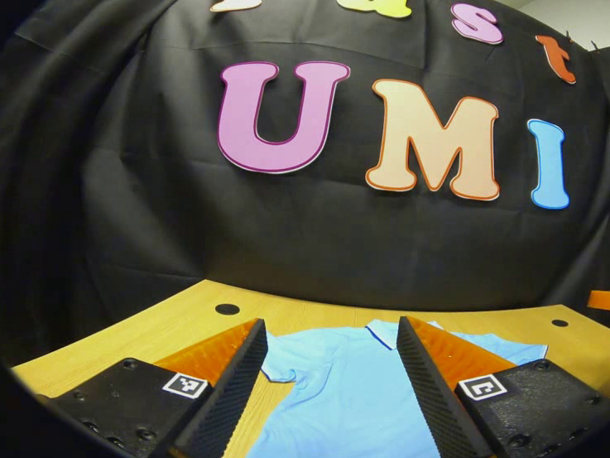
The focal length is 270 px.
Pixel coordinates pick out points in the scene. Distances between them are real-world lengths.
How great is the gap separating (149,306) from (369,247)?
64.4cm

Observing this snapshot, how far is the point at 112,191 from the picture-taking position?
23.18 inches

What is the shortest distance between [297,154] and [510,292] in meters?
0.679

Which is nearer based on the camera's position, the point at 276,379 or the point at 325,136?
the point at 276,379

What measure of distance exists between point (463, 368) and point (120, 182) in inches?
31.33

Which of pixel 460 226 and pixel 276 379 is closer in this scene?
pixel 276 379

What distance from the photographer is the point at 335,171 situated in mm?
554

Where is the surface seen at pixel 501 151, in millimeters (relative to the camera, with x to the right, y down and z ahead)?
(475, -208, 488)

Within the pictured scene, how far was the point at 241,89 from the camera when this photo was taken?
1.800 ft

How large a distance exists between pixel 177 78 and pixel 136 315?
0.668 metres

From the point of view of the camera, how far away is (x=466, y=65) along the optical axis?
1.550 ft

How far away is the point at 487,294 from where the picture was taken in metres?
0.549

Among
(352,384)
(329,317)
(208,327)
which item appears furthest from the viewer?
(329,317)

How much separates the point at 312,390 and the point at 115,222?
2.188 ft

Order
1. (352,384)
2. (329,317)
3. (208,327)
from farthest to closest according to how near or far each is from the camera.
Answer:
(329,317), (208,327), (352,384)

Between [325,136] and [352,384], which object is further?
[325,136]

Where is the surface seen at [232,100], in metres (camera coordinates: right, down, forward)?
(-0.184, -0.344, 0.555)

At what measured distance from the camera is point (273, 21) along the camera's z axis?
1.708 feet

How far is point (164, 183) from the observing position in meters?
0.607

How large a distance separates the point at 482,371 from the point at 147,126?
0.806 meters

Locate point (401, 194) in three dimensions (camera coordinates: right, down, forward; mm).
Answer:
(208, -85, 544)

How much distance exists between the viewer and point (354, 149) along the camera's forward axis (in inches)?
21.28

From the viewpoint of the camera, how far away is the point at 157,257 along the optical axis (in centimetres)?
63.6
